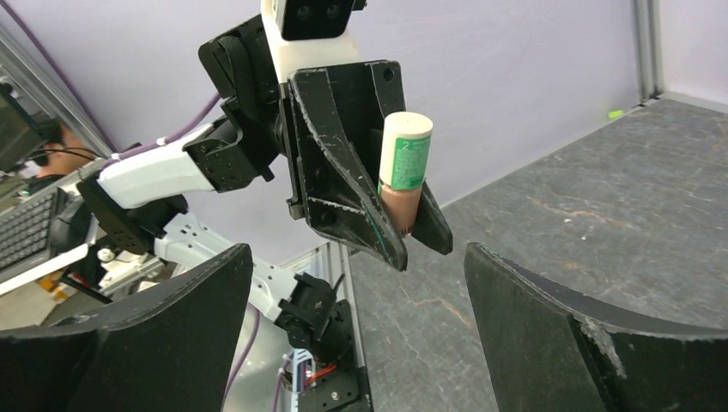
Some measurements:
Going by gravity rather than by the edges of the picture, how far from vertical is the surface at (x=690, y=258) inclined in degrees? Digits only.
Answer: 90
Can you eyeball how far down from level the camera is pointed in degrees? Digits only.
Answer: 29
